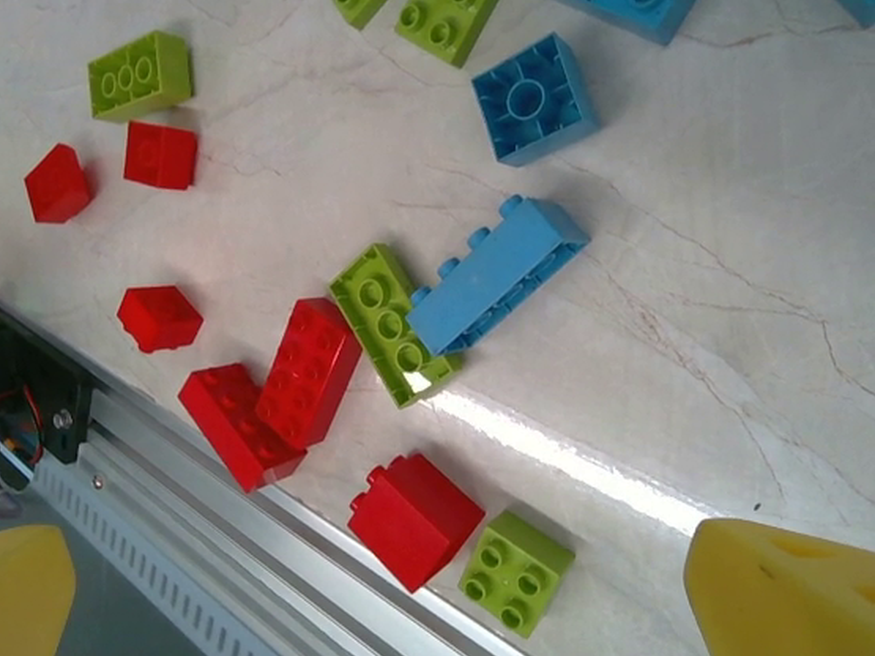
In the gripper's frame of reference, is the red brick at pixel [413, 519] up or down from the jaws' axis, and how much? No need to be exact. Down 0.10m
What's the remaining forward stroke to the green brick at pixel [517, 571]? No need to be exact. 0.10m
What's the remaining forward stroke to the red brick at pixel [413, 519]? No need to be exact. 0.11m
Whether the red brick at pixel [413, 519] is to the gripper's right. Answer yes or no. Yes
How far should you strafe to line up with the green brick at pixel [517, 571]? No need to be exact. Right 0.05m
